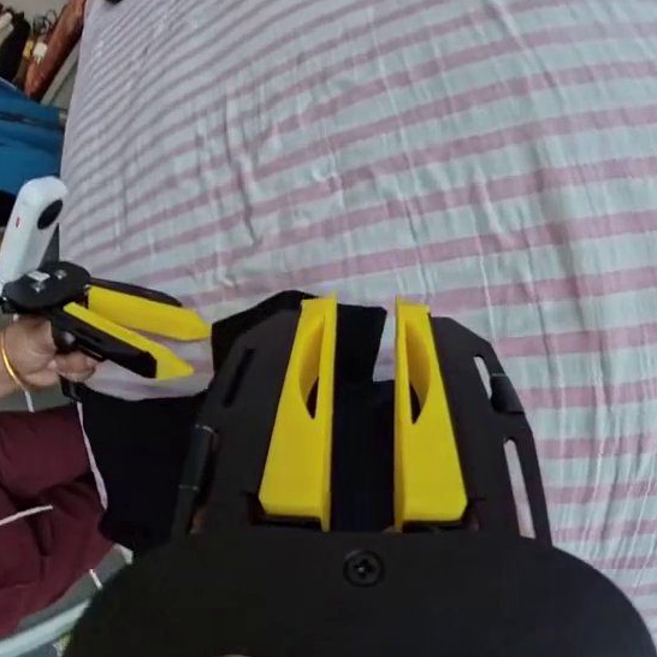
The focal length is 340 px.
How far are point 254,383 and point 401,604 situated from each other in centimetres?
6.1

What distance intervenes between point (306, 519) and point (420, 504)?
0.075 ft

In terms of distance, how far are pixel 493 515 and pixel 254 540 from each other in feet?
0.149

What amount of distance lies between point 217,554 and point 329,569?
1.9cm

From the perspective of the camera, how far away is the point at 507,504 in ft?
0.188

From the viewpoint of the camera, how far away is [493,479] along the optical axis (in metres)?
0.062

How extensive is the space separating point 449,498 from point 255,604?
0.041 meters

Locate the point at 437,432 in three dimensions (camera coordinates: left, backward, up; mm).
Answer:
(-25, -73, -24)

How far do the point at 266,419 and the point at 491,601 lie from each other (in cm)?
6.0

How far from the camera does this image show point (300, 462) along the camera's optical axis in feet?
0.228

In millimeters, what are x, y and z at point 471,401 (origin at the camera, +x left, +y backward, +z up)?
(-35, -79, -19)

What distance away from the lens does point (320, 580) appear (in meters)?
0.045

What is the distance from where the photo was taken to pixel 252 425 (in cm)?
7.7

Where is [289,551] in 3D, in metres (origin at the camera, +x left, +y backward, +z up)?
(0.007, -0.049, -0.037)

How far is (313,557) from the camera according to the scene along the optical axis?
0.159ft

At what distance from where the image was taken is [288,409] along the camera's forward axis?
0.080m

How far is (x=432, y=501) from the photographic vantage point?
6.1cm

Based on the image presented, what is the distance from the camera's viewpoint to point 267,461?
0.070 meters
